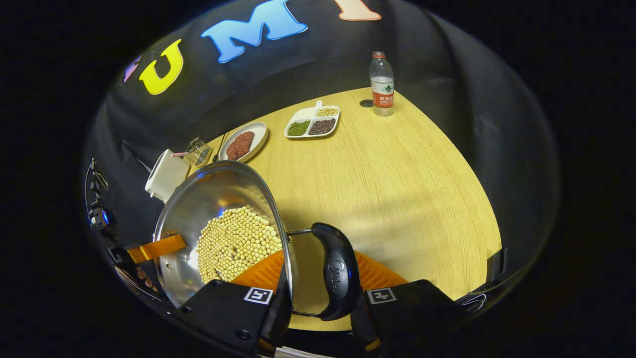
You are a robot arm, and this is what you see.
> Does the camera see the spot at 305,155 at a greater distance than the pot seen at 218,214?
Yep.
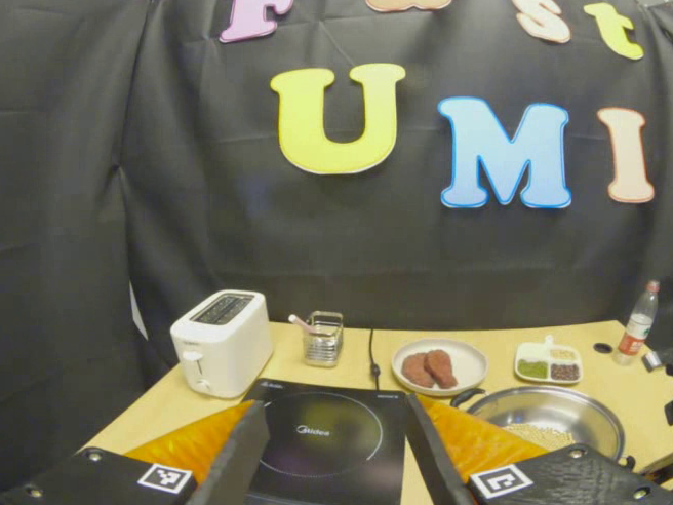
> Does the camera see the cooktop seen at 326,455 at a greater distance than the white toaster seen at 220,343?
Nope.
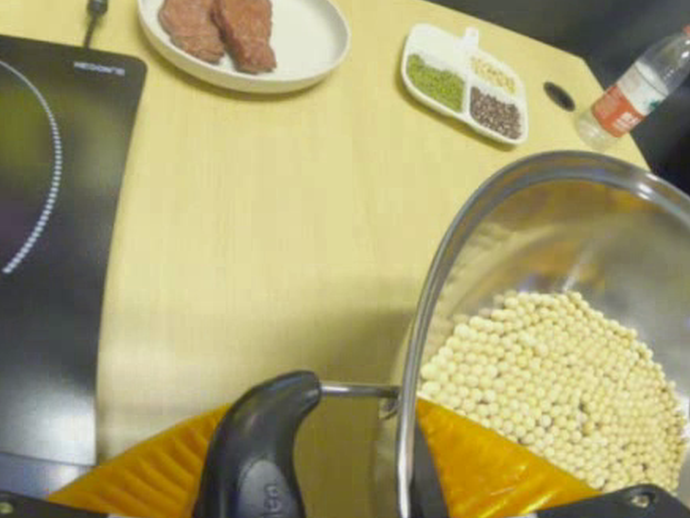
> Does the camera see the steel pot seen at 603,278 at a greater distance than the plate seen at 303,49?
Nope.
